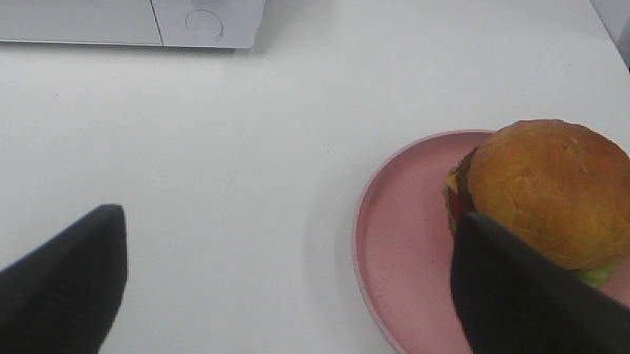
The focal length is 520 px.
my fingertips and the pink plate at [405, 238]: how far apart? Approximately 27.2 centimetres.
